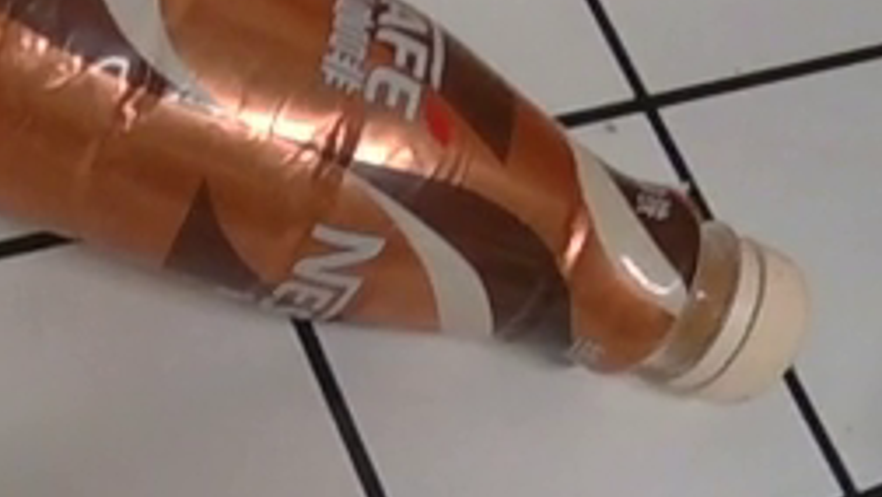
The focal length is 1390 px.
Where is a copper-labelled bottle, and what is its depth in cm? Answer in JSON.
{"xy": [337, 169], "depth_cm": 22.6}
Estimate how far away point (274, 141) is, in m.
0.222
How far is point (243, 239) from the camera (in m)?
0.231
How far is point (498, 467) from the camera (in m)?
0.270
